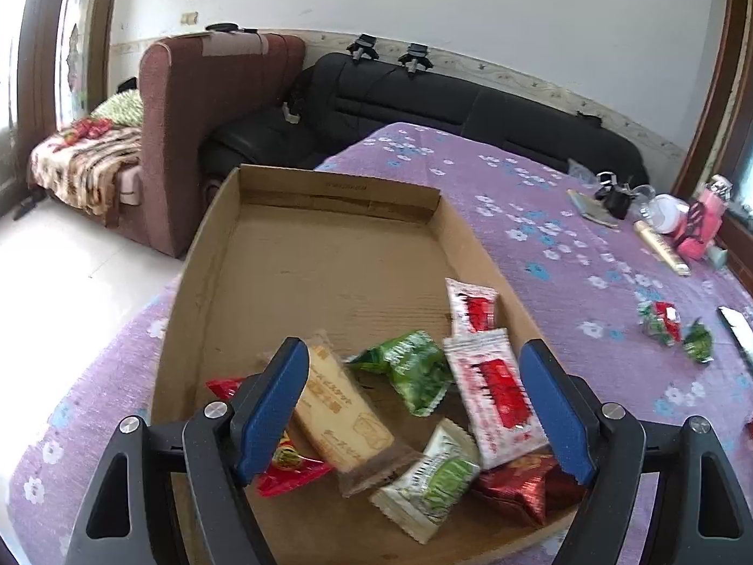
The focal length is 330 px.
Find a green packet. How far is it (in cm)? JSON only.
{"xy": [414, 364], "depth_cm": 15.6}
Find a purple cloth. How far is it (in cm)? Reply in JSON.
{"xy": [582, 278], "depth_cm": 34.3}
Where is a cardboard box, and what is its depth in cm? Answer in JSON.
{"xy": [291, 251], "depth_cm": 24.8}
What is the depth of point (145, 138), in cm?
87.8
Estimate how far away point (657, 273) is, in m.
0.410
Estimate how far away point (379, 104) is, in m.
1.435
